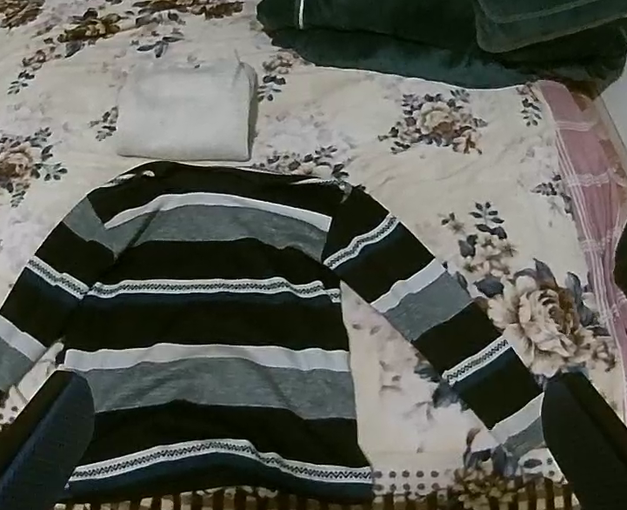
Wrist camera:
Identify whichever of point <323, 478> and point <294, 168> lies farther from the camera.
Point <294, 168>.
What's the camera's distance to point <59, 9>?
About 50.2 inches.
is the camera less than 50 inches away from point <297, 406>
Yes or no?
Yes.
